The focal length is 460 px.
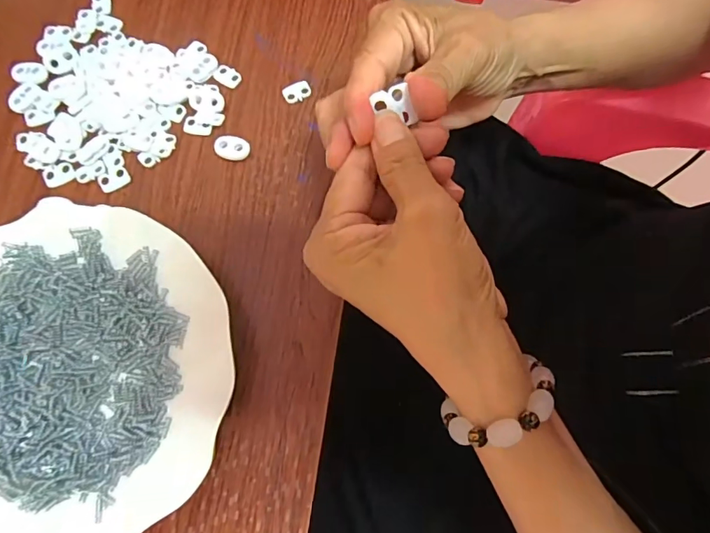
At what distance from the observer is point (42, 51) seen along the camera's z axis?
331 mm

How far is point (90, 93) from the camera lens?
318 millimetres

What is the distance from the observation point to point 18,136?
1.043ft

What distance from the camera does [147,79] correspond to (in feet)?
1.037

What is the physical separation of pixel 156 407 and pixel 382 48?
0.736 feet

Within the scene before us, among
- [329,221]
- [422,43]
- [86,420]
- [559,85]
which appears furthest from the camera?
[559,85]

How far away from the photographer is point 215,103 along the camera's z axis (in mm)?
317

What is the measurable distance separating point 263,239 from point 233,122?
0.086 meters

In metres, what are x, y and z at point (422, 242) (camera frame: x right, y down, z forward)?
(0.026, -0.009, 0.176)

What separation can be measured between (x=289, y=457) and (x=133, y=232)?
0.159 meters

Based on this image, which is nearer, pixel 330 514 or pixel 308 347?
pixel 308 347

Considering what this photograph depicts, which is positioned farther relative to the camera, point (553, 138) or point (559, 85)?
point (553, 138)

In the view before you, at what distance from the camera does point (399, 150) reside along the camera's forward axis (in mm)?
201

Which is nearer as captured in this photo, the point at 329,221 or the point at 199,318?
the point at 329,221

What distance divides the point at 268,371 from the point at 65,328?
0.119 m

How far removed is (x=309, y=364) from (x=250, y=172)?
13.2 cm

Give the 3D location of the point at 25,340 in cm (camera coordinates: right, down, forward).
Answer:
(-18.6, 4.1, 27.6)

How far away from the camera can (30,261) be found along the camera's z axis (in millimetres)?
284

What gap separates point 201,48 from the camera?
12.94 inches

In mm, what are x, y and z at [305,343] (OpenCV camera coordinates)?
(-29, 46, 282)

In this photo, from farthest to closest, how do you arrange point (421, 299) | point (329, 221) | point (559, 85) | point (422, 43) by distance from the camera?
point (559, 85) > point (422, 43) > point (329, 221) > point (421, 299)

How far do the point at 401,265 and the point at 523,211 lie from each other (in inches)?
10.50

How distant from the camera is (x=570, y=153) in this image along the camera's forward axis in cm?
41.7
